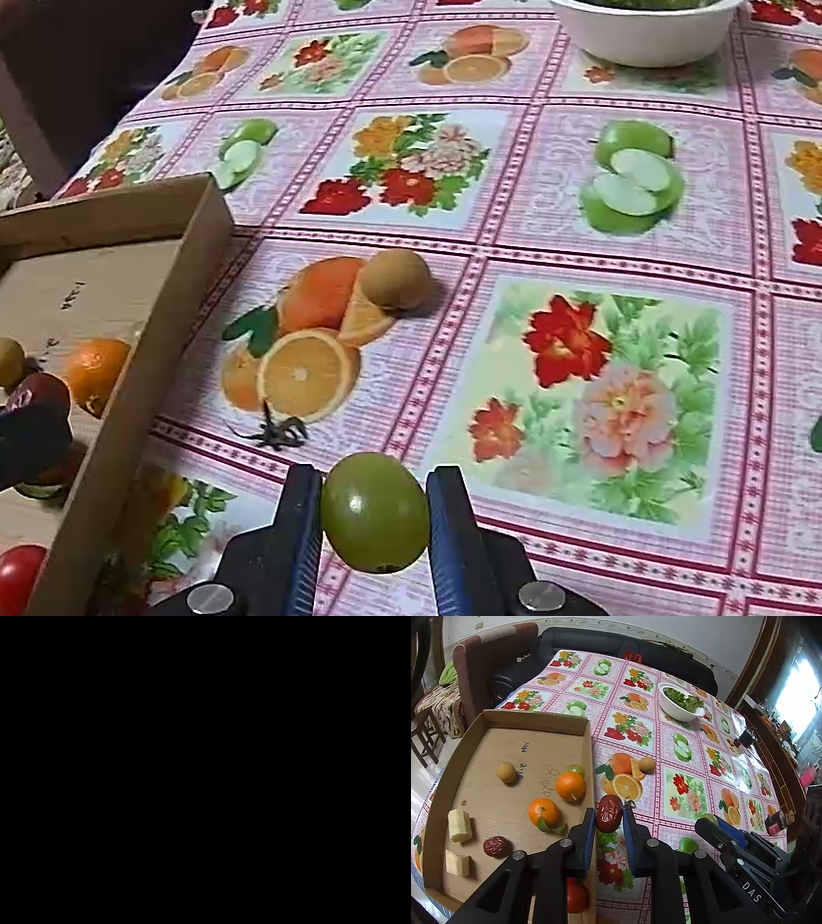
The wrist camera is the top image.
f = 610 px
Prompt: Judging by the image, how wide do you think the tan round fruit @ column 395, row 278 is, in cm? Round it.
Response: 3 cm, roughly.

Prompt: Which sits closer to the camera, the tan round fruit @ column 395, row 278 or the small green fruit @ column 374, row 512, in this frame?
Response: The small green fruit is the nearer one.

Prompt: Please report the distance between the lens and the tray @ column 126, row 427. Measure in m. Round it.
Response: It's roughly 0.22 m from the lens.

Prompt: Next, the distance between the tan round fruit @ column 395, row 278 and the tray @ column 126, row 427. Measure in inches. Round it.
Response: That's roughly 5 in.

